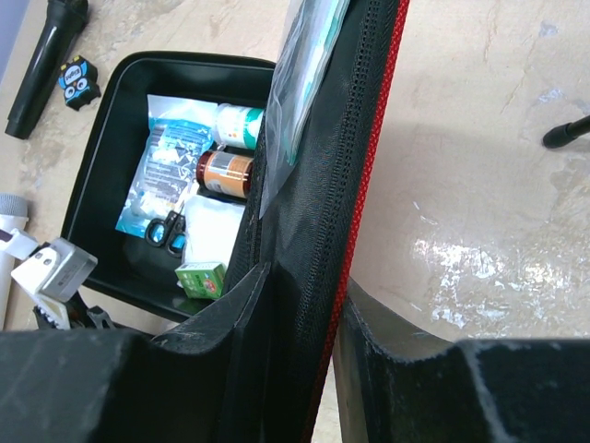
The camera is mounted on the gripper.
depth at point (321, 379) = 109 millimetres
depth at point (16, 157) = 546 millimetres
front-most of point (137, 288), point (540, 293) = Point (540, 293)
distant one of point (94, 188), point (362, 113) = Point (94, 188)
